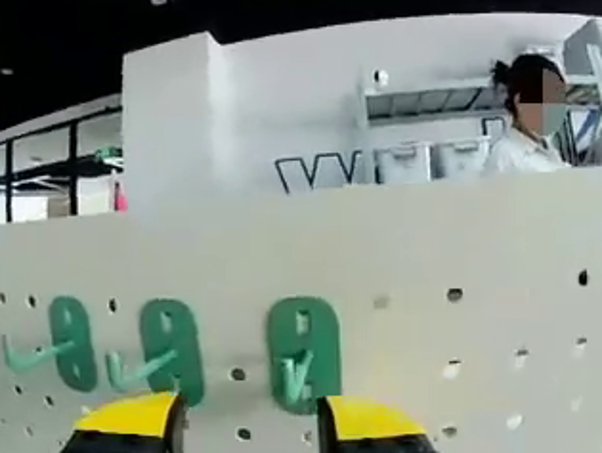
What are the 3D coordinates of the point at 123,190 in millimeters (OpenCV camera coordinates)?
(-1243, -251, 2645)

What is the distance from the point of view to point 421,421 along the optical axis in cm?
13.1

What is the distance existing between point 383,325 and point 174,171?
2653 millimetres

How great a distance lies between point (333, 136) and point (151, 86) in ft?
4.44

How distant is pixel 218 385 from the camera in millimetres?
143

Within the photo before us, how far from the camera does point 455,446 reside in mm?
129

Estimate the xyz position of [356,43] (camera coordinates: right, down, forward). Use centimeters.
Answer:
(42.1, -127.4, 262.4)

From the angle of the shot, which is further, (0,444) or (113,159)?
(113,159)

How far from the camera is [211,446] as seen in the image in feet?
0.47

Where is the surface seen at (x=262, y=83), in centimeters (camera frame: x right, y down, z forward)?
(-25.5, -102.2, 275.5)

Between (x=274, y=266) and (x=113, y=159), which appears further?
(x=113, y=159)

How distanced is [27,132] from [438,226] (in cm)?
460.0

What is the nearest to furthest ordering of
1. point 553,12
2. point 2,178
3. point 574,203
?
point 574,203 → point 553,12 → point 2,178

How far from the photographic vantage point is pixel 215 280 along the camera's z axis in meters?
0.14

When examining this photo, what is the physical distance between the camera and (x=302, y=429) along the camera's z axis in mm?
138

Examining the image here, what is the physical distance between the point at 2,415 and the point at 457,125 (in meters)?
2.77

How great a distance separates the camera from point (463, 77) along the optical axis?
2.48m

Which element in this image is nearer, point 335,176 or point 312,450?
point 312,450

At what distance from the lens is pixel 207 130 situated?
8.434 ft

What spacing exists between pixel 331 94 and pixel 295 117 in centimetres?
29.8

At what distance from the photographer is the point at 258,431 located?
0.14 m

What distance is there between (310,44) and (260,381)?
2886mm

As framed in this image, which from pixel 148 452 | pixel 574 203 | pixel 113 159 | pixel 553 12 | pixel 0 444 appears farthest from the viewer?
pixel 113 159
